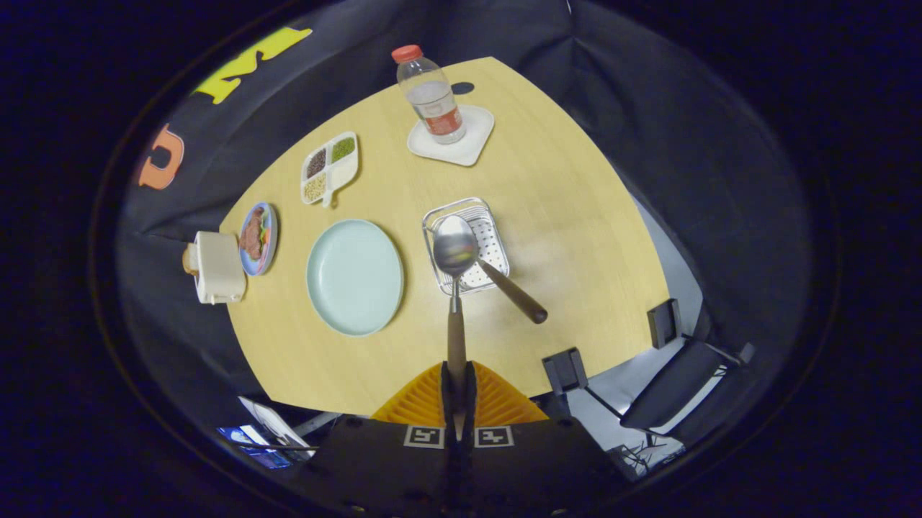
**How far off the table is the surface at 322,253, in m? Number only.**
0.016

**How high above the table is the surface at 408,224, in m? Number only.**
0.000

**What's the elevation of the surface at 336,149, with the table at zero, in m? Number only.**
0.016

